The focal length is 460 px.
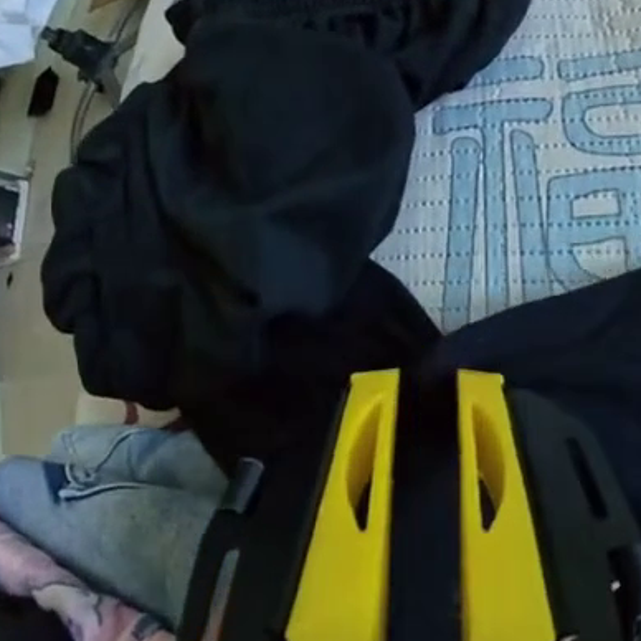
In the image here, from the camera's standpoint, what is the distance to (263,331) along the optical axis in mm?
200

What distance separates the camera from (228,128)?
20.6 cm

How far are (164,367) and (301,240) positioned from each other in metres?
0.111

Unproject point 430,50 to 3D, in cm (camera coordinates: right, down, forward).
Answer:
(4.4, -12.6, 19.2)

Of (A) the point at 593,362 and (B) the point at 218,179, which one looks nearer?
(A) the point at 593,362

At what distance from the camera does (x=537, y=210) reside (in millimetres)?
202

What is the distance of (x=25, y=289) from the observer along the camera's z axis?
5.126ft

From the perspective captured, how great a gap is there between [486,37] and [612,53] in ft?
0.229

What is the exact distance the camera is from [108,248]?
9.90 inches

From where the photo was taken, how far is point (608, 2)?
7.40 inches

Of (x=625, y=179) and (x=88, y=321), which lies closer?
(x=625, y=179)

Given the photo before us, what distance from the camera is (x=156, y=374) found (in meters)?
0.246

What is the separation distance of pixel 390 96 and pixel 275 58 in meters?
0.058

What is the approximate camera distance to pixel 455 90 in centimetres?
22.5

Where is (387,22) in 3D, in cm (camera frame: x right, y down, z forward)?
(2.5, -14.3, 19.8)

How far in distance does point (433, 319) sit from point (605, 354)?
0.279ft

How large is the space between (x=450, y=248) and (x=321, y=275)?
0.241 ft

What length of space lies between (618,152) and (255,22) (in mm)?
185

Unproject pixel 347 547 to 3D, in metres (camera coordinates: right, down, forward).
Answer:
(0.003, 0.039, 0.074)

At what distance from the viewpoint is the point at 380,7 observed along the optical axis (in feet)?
0.656

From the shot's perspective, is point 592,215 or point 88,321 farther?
point 88,321
